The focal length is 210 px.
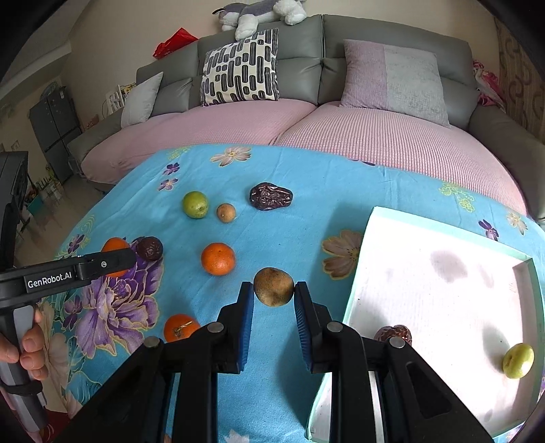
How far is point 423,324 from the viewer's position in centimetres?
14.2

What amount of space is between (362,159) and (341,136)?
0.304 feet

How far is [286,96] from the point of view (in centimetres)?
79.1

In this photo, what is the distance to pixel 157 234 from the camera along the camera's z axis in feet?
0.891

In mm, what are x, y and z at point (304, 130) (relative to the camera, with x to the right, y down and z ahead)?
(82, -260, 470)

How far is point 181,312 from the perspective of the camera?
0.618 ft

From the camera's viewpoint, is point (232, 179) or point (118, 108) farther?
point (118, 108)

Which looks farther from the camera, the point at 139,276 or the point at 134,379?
the point at 139,276

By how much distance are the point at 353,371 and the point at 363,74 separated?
0.809m

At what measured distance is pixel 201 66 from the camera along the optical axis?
3.120 feet

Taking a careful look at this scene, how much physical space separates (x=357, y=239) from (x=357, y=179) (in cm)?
12.1

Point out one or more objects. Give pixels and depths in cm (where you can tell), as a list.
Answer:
- white tray (442, 290): 15.8 cm
- green fruit (517, 360)
- dark date (270, 201): 26.4 cm
- small brown fruit (273, 286): 12.0 cm

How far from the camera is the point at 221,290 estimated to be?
20.2cm

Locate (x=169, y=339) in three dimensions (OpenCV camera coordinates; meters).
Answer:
(-0.090, 0.092, 0.150)

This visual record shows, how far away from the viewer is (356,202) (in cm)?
26.5

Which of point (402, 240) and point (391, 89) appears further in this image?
point (391, 89)

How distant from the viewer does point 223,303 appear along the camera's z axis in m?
0.192

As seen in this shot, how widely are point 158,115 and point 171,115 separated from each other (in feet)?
0.827
